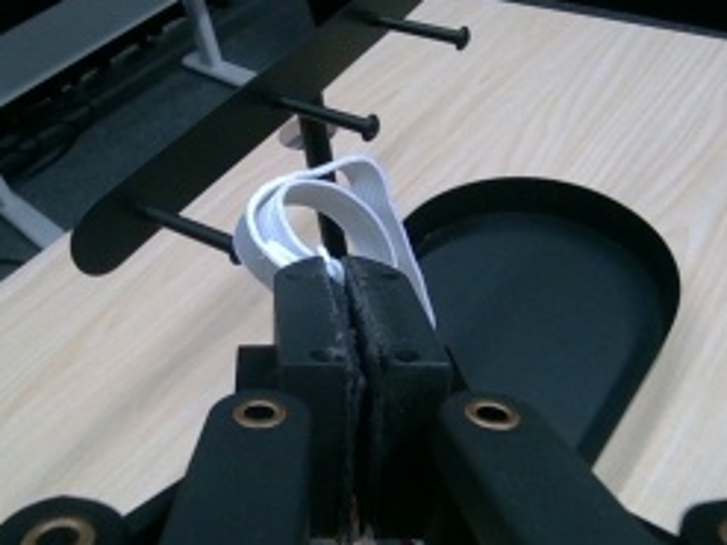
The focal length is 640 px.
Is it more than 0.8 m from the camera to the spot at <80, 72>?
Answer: yes
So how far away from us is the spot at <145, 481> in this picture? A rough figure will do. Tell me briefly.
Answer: 0.33 m or so.
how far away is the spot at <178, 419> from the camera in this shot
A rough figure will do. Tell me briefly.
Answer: Roughly 0.35 m.
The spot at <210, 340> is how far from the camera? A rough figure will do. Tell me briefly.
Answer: Approximately 0.39 m.
